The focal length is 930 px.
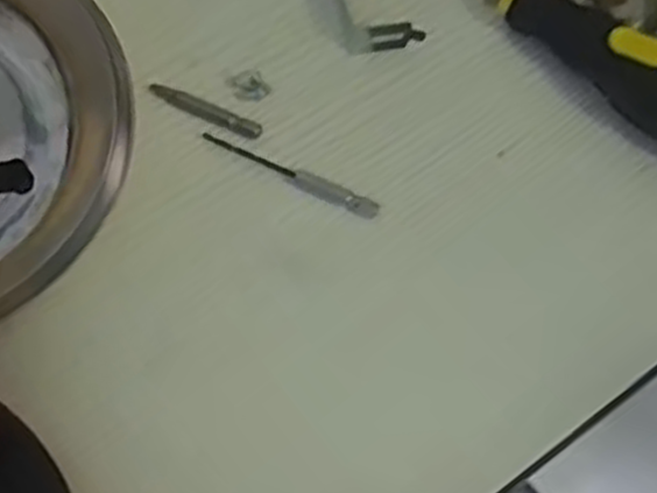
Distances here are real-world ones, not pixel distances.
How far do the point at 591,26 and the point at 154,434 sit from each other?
22.0cm

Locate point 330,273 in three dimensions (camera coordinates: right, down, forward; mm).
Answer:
(0, 10, 336)

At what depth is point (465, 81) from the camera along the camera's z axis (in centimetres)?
38.0

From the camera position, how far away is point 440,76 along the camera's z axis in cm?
38.0

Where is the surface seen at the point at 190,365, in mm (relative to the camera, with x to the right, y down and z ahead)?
(-48, 41, 318)

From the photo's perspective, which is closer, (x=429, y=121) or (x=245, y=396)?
(x=245, y=396)

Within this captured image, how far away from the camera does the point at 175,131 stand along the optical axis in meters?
0.357

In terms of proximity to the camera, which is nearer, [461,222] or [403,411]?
[403,411]

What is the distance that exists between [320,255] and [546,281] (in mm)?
79

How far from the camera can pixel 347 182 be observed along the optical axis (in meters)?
0.355

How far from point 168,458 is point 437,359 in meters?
0.097

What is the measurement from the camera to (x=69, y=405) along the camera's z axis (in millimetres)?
304

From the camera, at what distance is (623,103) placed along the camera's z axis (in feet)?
1.201

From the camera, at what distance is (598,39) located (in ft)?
1.194

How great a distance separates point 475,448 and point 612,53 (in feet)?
0.509

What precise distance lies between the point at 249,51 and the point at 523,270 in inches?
5.40

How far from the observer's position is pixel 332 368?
32.2 cm

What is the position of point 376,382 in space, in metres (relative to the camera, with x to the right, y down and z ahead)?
(0.016, 0.046, 0.321)

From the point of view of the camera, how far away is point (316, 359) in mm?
323

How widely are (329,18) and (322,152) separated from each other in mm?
62

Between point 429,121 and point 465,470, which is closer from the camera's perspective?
point 465,470
